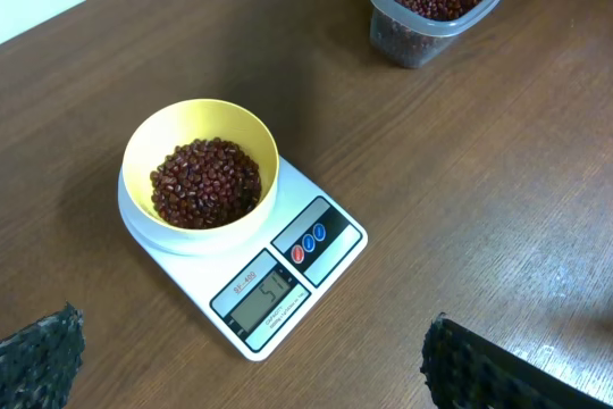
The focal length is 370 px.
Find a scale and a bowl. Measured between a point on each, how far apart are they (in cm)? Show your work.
Scale: pixel (257, 284), depth ≈ 30.9 cm
Bowl: pixel (194, 119), depth ≈ 32.0 cm
Difference in the image plane ≈ 15.1 cm
Depth difference = 32.0 - 30.9 = 1.1 cm
Straight-line distance = √(difference in the image plane² + depth difference²) = √(15.1² + 1.1²) = 15.1 cm
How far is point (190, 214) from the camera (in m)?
0.307
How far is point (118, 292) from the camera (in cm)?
32.2
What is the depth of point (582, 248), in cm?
35.3
